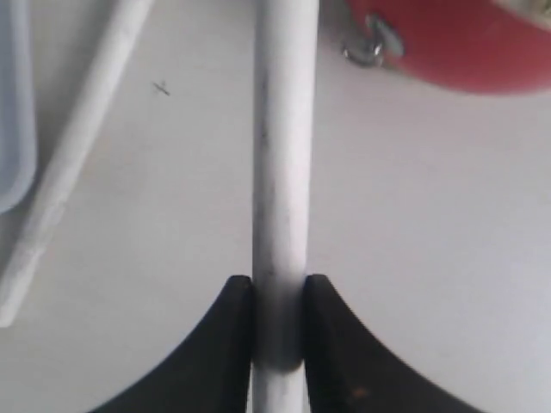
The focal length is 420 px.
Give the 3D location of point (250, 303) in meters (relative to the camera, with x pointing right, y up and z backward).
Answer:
(-0.006, -0.027, -0.101)

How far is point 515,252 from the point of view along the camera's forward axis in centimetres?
22.2

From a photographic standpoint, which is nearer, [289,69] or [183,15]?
[289,69]

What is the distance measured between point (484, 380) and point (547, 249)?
7.7 cm

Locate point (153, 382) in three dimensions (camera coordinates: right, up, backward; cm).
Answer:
(-1.9, -3.1, -6.9)

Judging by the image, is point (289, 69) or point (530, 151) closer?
point (289, 69)

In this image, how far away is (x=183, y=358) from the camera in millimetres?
76

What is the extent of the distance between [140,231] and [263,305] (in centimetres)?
13.5

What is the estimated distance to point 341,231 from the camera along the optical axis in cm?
22.0

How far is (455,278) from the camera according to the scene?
22.3 centimetres

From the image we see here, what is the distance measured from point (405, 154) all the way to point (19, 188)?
19.3cm

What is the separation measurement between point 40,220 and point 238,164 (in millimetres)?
105

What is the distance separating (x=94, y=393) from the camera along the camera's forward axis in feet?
0.752

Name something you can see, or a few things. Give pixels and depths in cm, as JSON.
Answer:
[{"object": "red drum", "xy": [456, 44], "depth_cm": 13.4}]

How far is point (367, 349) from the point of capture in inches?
3.13

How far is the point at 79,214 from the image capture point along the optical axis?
218 mm

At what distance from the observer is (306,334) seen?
102 millimetres

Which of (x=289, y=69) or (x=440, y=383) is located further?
(x=440, y=383)
